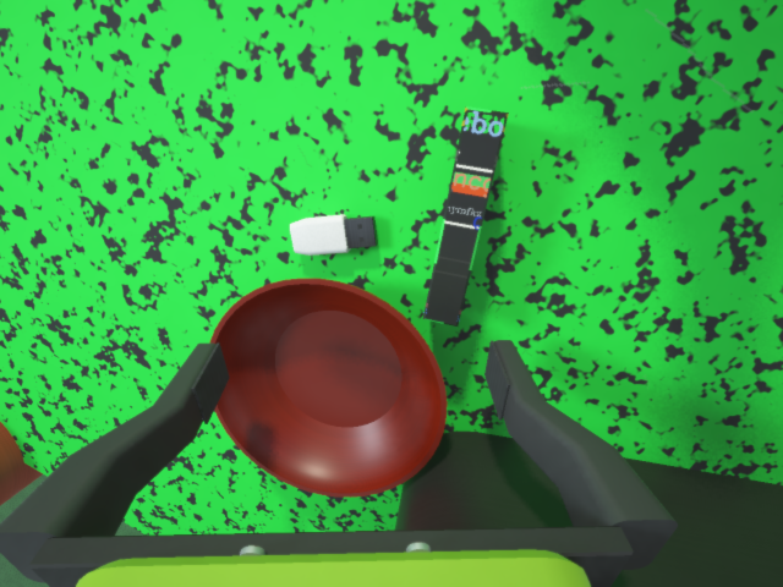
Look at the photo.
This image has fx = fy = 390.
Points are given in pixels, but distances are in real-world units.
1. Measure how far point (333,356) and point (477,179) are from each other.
102 mm
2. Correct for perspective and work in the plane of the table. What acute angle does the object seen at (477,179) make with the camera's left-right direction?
81°
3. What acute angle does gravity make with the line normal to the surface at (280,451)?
53°
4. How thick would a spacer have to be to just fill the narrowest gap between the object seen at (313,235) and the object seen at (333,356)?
14 mm
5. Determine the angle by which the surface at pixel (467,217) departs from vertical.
90°
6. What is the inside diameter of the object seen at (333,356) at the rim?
100 mm
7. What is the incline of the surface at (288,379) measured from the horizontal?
0°
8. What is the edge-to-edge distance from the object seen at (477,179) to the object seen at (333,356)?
4 mm
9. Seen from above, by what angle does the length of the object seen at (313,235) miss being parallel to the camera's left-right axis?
7°
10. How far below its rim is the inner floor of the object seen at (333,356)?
22 mm
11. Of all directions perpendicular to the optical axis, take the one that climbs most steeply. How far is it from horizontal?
21°
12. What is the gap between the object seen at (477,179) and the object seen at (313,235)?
25 mm
